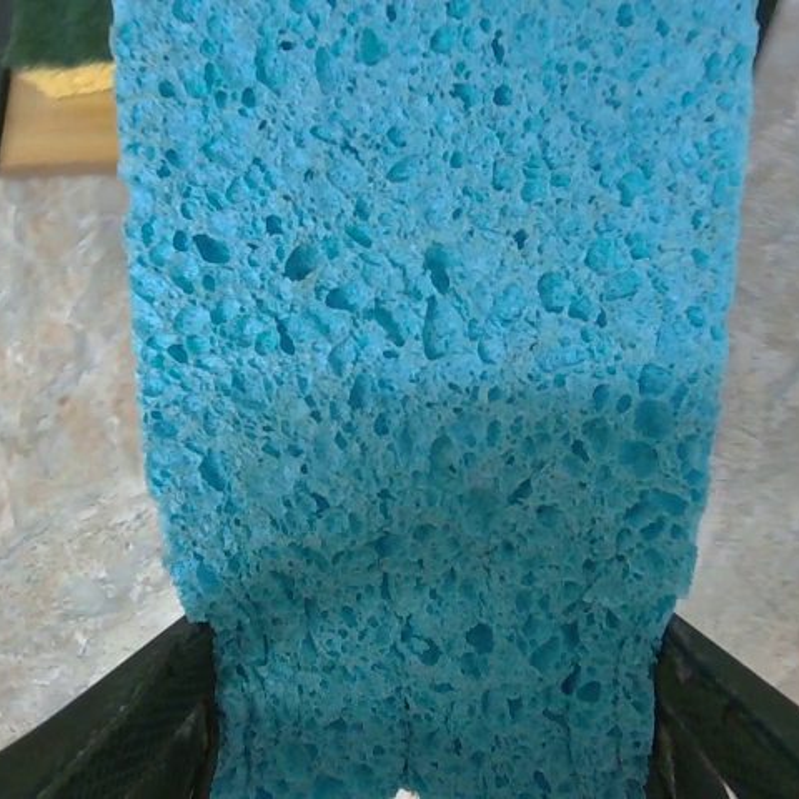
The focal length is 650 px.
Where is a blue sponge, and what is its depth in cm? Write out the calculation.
Pixel: (433, 232)
Opposite edges: (140, 399), (716, 399)
Apparent size = 716 - 140 = 576 px
True size ~ 6.8 cm
Depth = focal length * true size / apparent size = 650 * 6.8 / 576 = 7.7 cm
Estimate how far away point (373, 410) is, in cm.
7.7
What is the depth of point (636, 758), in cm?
8.4
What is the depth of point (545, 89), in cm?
7.1
